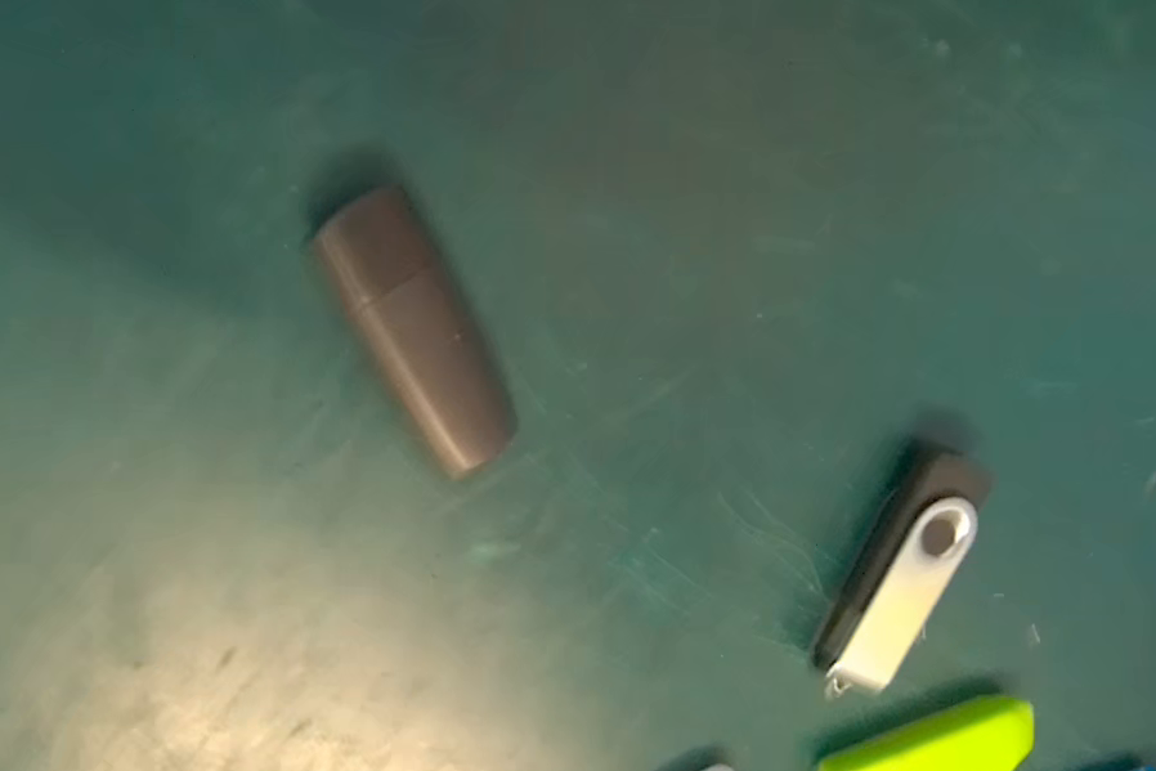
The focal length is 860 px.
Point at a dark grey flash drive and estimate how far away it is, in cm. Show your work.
Location: (373, 247)
Edge pixels: (350, 202), (486, 461)
Apparent span = sqrt((486 - 350)**2 + (461 - 202)**2) = 293 px
Actual span ~ 5.3 cm
Distance from the camera = focal length * actual span / apparent span = 860 * 5.3 / 293 = 15.6 cm
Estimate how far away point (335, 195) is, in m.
0.155
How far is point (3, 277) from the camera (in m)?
0.146
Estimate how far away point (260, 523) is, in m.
0.168
